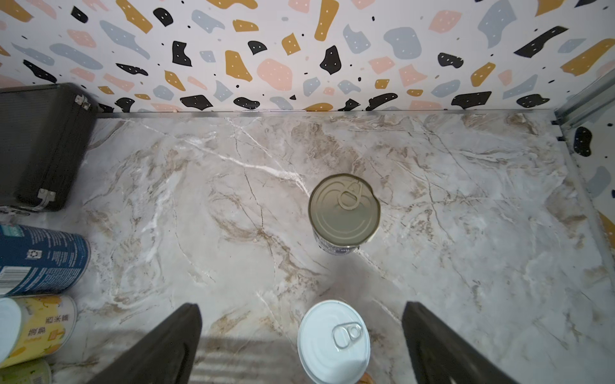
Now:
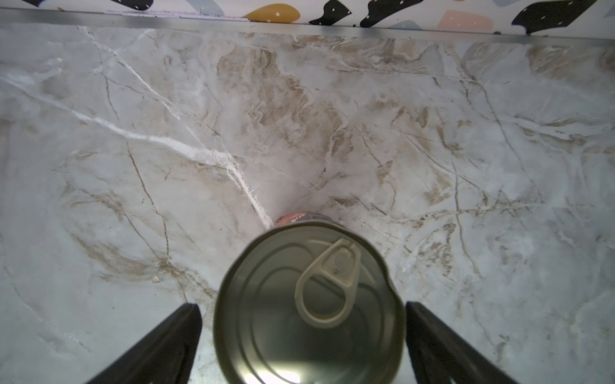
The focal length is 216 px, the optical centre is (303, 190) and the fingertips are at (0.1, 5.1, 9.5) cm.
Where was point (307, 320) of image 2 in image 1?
[342, 206]
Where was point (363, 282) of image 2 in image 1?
[365, 194]
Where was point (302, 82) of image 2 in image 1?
[335, 137]
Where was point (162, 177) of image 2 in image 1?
[261, 186]
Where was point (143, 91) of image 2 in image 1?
[253, 144]
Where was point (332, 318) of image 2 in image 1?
[352, 206]
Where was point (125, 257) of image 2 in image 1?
[239, 228]
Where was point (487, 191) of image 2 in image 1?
[449, 190]
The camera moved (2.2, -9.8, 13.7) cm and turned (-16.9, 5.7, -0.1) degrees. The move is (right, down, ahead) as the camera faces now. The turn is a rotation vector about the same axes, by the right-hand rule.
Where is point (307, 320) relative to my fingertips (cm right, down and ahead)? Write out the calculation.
In image 1: (342, 206)
Lens distortion: small
Corrected for the turn = (342, 206) rotated by (16.9, -5.7, 0.1) degrees = (321, 142)
Parallax in y = 142 - 320 = -178 px
Pixels from centre = 142 - 190 = -48 px
Depth = (focal length × move down - pixels from centre × move ahead) / parallax = (216 × (-9.8) - (-48) × 13.7) / (-178) = (-2116.8 - (-657.6)) / (-178) = -1459.2 / (-178) = 8.2 cm
Right of the camera ≈ 0.2 cm
Down from the camera ≈ 4.6 cm
Offset = (right, down, depth) - fingertips = (0.2, 4.6, 8.2) - (0.1, 5.1, 9.5) = (0.1, -0.5, -1.3) cm
Between the fingers? maybe
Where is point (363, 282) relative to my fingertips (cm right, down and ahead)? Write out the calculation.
In image 1: (365, 194)
Lens distortion: small
Corrected for the turn = (365, 194) rotated by (16.9, -5.7, 0.1) degrees = (344, 129)
Parallax in y = 129 - 282 = -153 px
Pixels from centre = 129 - 190 = -61 px
Depth = (focal length × move down - pixels from centre × move ahead) / parallax = (216 × (-9.8) - (-61) × 13.7) / (-153) = (-2116.8 - (-835.7)) / (-153) = -1281.1 / (-153) = 8.4 cm
Right of the camera ≈ 2.3 cm
Down from the camera ≈ 3.3 cm
Offset = (right, down, depth) - fingertips = (2.3, 3.3, 8.4) - (0.1, 5.1, 9.5) = (2.2, -1.8, -1.1) cm
Between the fingers? no
